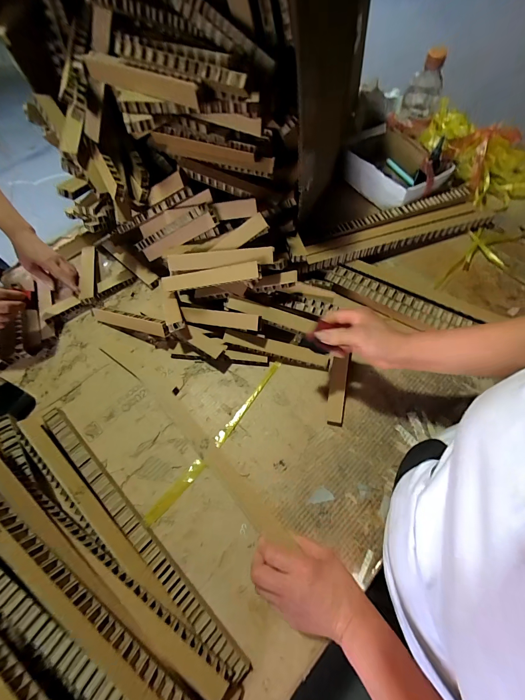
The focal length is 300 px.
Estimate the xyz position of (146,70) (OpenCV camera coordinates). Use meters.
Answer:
(-0.155, -0.372, 0.405)

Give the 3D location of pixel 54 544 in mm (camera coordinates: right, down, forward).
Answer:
(-268, 250, 391)

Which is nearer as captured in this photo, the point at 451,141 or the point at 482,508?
the point at 482,508

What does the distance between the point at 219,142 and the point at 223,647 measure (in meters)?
0.750

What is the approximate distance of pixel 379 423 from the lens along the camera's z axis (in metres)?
0.533

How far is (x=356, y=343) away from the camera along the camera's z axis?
1.409ft

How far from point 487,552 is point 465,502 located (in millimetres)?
32

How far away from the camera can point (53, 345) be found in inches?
24.82

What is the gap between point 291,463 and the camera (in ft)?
1.682

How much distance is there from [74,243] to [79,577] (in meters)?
0.674

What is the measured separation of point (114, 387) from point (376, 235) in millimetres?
620

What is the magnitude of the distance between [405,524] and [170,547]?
34.4cm

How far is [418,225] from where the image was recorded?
671 millimetres

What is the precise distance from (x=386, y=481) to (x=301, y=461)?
140 mm

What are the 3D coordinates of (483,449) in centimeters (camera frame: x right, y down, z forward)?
(15.8, 7.1, 21.7)

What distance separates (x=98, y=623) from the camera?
1.134 feet

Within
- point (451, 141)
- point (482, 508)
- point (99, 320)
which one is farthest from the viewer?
point (451, 141)

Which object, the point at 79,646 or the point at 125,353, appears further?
the point at 125,353

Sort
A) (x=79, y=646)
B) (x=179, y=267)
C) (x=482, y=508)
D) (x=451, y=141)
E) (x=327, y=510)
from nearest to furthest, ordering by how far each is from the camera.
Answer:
(x=482, y=508) < (x=79, y=646) < (x=327, y=510) < (x=179, y=267) < (x=451, y=141)

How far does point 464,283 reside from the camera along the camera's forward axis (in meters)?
0.637

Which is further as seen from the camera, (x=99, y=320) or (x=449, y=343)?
(x=99, y=320)

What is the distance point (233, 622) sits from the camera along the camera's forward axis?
426mm

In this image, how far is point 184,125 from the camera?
0.503 meters
